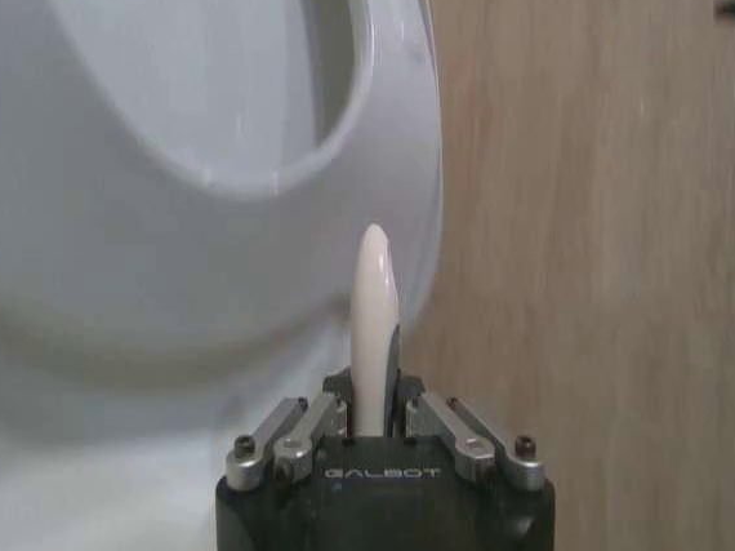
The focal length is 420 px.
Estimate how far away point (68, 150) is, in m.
0.159
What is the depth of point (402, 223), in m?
0.313
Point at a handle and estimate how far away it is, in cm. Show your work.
Location: (374, 305)
Opposite edges: (351, 330), (399, 330)
Size in pixels = 399 - 351 = 48 px
Real size ~ 2.1 cm
Depth = focal length * real size / size in pixels = 420 * 2.1 / 48 = 18.4 cm
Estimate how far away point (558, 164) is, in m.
0.563
